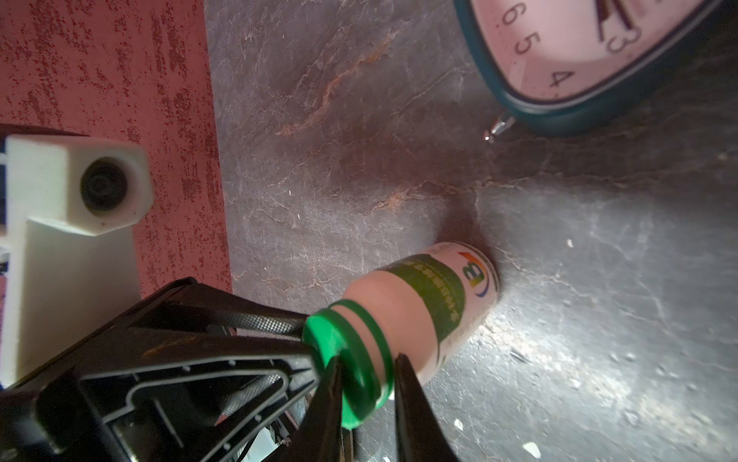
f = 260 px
If the robot moves its gripper to the right, does the gripper move toward the teal alarm clock? True or false?
True
If the robot picked up the teal alarm clock, would it need to carry it left or right to reach the white bottle?
Left
To get the white bottle onto the teal alarm clock, is the required image direction down or up?
Up
Is 40 millimeters of forward travel enough to carry the fingertips beyond the point where they line up with the white bottle? True or false?
True
